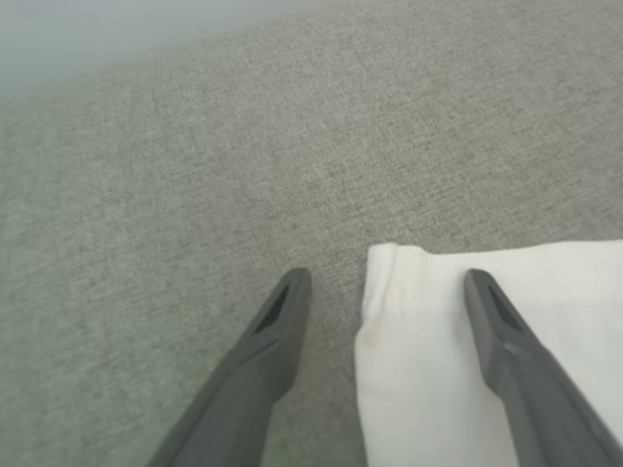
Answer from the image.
The distance from the camera to pixel x=77, y=308 is 4.2 inches.
Measured in 3D, the distance from pixel x=348, y=14 to pixel x=506, y=375 is 6.1 inches.
Straight-line distance, pixel x=252, y=247 to pixel x=331, y=348: 1.4 inches.
As far as I can tell, pixel x=331, y=348 is 3.8 inches from the camera.
